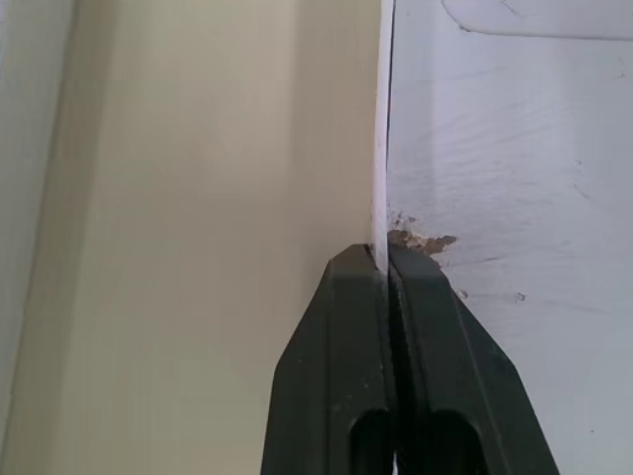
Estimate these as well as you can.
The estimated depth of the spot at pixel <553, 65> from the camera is 0.108 meters.
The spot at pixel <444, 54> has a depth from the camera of 0.109 meters.
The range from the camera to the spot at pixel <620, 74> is 0.107 meters.
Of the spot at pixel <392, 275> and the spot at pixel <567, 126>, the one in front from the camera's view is the spot at pixel <392, 275>.
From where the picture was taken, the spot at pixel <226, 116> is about 0.110 meters away.
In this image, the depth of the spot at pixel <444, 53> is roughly 0.109 meters.
